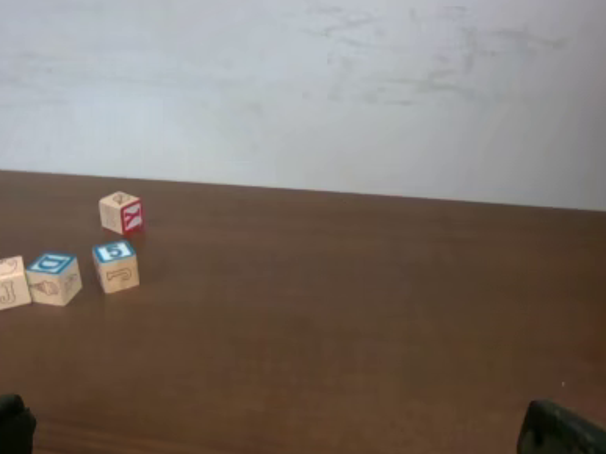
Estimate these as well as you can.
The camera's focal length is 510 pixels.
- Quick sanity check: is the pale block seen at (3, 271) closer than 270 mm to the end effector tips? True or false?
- False.
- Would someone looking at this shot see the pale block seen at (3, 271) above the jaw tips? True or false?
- True.
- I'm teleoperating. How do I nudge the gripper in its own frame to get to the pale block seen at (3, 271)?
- Left by 215 mm, down by 121 mm, forward by 279 mm.
